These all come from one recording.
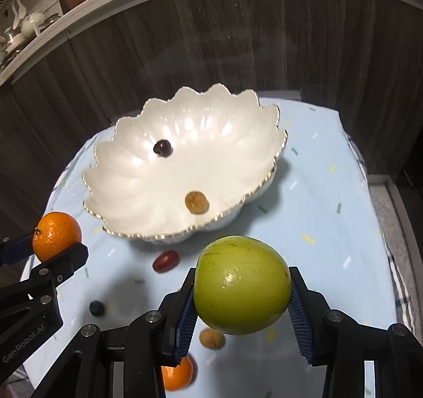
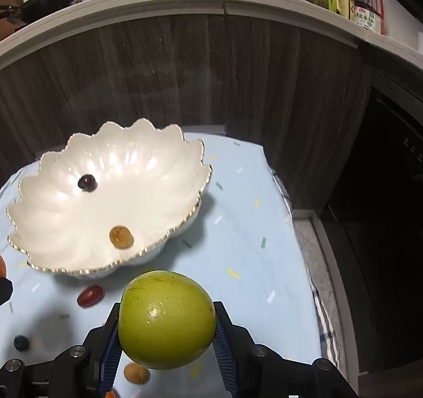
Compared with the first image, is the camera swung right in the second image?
yes
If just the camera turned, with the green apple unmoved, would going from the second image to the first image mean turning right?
no
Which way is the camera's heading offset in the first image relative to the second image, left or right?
left
